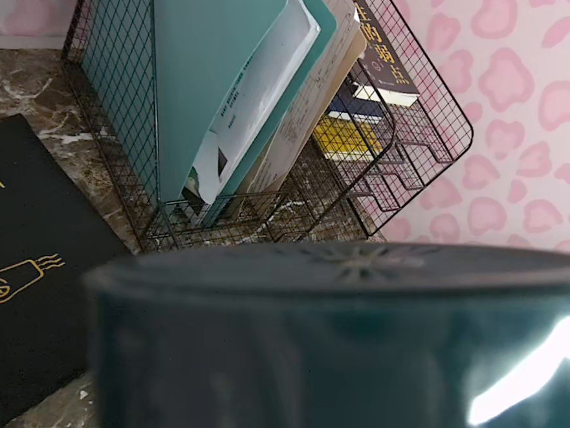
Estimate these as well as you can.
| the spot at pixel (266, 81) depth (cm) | 41.6 |
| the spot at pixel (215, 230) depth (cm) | 60.4 |
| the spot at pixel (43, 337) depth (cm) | 42.5 |
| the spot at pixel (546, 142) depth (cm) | 67.2 |
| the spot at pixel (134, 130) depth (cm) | 54.7 |
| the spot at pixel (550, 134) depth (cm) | 66.6 |
